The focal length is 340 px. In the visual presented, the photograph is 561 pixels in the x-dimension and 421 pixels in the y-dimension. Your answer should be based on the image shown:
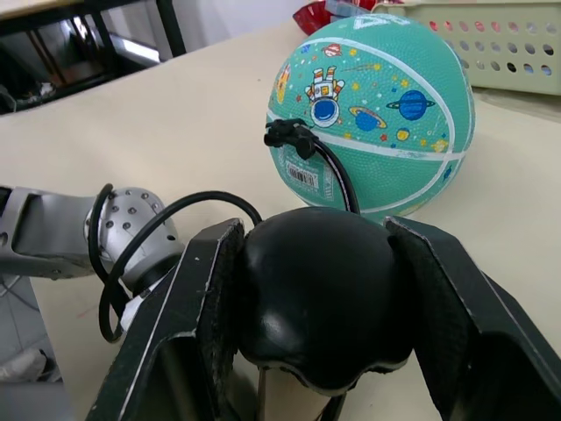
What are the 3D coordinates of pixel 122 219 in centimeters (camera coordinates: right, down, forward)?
(-11.0, 0.9, 23.8)

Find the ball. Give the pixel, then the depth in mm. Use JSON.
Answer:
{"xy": [378, 114], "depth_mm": 202}

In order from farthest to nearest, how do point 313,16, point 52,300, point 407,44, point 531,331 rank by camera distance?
1. point 313,16
2. point 52,300
3. point 407,44
4. point 531,331

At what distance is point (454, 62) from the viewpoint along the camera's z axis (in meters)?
0.210

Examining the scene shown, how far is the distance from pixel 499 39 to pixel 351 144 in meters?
0.325

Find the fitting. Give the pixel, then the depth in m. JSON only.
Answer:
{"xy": [286, 136], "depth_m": 0.209}

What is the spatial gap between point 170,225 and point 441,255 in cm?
21.9

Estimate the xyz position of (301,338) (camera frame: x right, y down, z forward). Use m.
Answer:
(0.004, 0.026, 0.068)

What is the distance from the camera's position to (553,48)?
0.367 metres

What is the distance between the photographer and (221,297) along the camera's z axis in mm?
71

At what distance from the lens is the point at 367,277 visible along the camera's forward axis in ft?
0.242

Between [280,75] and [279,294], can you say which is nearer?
[279,294]

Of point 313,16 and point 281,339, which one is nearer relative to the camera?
point 281,339

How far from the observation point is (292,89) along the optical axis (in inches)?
8.98

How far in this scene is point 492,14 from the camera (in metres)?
0.391

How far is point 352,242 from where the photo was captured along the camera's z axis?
8.0 cm

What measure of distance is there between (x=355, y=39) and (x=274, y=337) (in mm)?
200

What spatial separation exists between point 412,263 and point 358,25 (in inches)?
7.42

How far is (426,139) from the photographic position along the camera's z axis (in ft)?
0.661
